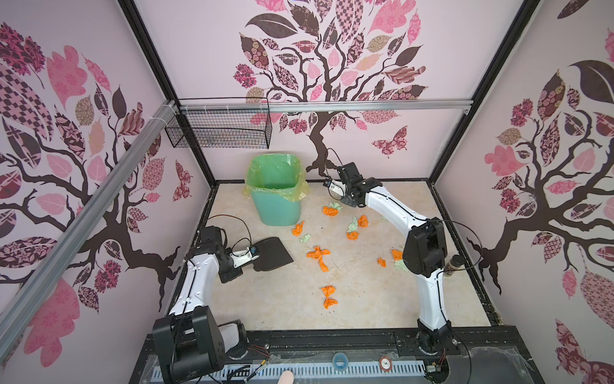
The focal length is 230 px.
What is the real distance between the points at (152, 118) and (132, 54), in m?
0.190
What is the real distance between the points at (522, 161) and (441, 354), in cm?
67.2
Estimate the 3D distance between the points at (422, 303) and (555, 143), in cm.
57.8
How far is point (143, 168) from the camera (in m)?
0.770
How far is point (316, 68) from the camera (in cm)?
84.8
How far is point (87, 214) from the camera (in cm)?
55.2
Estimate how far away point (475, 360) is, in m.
0.733
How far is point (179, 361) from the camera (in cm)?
40.9
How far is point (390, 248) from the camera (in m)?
0.987
